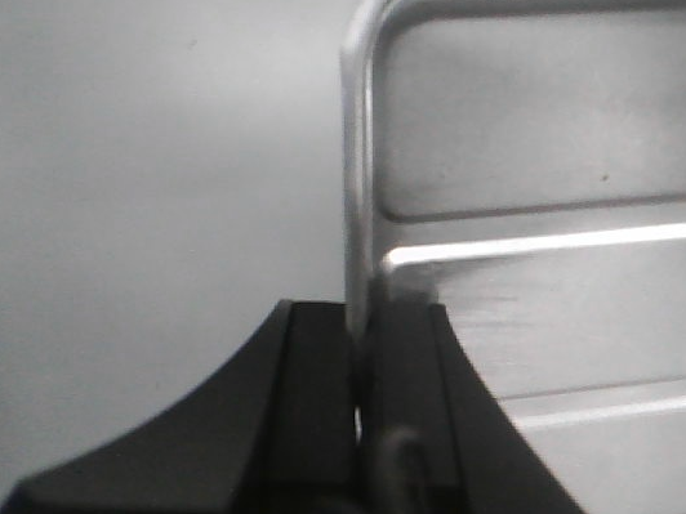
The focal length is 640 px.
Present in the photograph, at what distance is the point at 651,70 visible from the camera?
0.139 meters

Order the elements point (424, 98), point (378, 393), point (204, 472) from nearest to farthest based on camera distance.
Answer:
point (204, 472), point (378, 393), point (424, 98)

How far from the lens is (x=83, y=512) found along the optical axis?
0.054 m

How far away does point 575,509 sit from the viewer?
0.220 ft

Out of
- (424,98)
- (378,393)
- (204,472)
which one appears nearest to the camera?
(204,472)

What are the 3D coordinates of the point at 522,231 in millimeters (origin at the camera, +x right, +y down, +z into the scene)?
(41, -6, 146)

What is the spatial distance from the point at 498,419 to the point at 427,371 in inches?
0.56

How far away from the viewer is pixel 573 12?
0.433 feet

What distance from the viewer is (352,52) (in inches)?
4.36

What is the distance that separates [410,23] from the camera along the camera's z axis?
0.125 meters

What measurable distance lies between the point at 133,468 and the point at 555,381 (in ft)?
0.402

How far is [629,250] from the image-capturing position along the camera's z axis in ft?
0.496

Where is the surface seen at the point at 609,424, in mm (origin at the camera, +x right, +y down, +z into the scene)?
(69, 43, 168)

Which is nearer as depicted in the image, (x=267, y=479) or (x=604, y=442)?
(x=267, y=479)

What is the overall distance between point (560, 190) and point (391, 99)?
0.046 metres

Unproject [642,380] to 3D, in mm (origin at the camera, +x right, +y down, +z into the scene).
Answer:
(76, 31, 164)

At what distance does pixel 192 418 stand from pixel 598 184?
0.109m

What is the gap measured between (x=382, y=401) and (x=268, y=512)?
0.020 meters

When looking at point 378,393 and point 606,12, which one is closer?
point 378,393

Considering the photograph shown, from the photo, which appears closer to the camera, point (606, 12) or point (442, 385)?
point (442, 385)

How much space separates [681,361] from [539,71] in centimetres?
8.4

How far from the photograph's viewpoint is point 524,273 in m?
0.148

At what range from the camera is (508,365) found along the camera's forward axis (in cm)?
15.9
